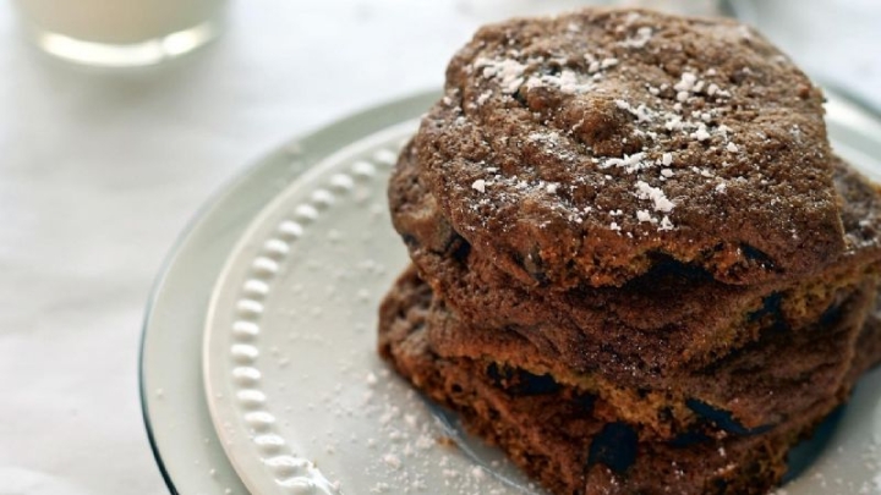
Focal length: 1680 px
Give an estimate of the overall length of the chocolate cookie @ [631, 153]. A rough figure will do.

8 centimetres

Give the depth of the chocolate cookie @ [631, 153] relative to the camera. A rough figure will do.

32 centimetres

